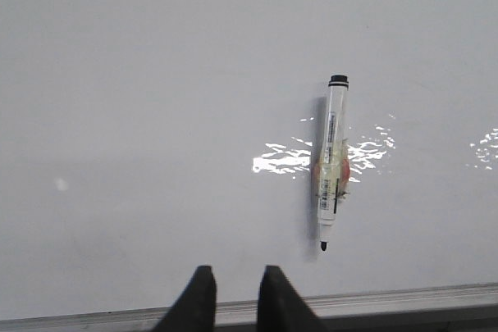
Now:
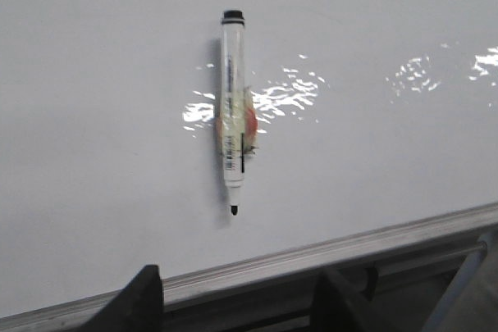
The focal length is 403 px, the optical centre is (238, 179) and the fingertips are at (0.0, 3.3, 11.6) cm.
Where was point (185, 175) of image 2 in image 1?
[282, 209]
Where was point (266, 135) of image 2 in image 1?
[356, 183]
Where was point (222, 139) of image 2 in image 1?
[319, 182]
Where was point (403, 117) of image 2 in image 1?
[485, 181]
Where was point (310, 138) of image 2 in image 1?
[396, 191]
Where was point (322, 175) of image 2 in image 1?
[404, 225]
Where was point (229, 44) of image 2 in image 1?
[334, 103]
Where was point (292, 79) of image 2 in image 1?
[384, 137]
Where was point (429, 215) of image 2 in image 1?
out of view
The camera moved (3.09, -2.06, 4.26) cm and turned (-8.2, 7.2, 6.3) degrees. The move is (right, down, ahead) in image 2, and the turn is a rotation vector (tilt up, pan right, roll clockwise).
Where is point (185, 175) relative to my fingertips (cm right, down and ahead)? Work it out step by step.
In image 1: (282, 209)
Lens distortion: small
Corrected for the turn = (282, 209) rotated by (8.2, -7.2, -6.3) degrees = (231, 149)
Parallax in x = 231 - 185 = 46 px
Pixels from centre = 231 - 238 = -7 px
Depth = (focal length * move right - pixels from centre * move ahead) / parallax = (403 * 3.09 - (-7) * 4.26) / 46 = (1245.27 - (-29.82)) / 46 = 1275.09 / 46 = 27.7 cm
Right of the camera = (x - centre x) * depth / focal length = (185 - 238) * 27.7 / 403 = -3.6 cm
Down from the camera = (y - centre y) * depth / focal length = (175 - 179) * 27.7 / 403 = -0.3 cm
From the fingertips = (right, down, depth) - fingertips = (-3.6, -0.3, 27.7) - (0.0, 3.3, 11.6) = (-3.6, -3.6, 16.1) cm
Between the fingers? no
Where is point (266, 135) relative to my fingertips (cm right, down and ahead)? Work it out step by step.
In image 1: (356, 183)
Lens distortion: small
Corrected for the turn = (356, 183) rotated by (8.2, -7.2, -6.3) degrees = (300, 116)
Parallax in x = 300 - 266 = 34 px
Pixels from centre = 300 - 238 = 62 px
Depth = (focal length * move right - pixels from centre * move ahead) / parallax = (403 * 3.09 - 62 * 4.26) / 34 = (1245.27 - 264.12) / 34 = 981.15 / 34 = 28.9 cm
Right of the camera = (x - centre x) * depth / focal length = (266 - 238) * 28.9 / 403 = 2.0 cm
Down from the camera = (y - centre y) * depth / focal length = (135 - 179) * 28.9 / 403 = -3.2 cm
From the fingertips = (right, down, depth) - fingertips = (2.0, -3.2, 28.9) - (0.0, 3.3, 11.6) = (2.0, -6.5, 17.3) cm
Between the fingers? no
